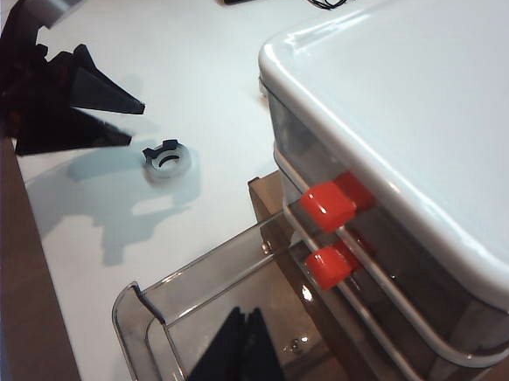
To grasp the tape seen at (168, 161), the jaws have to slide left.
Only counting the approach direction, the tape seen at (168, 161) is forward of the fingertip plane by 32.9 centimetres.
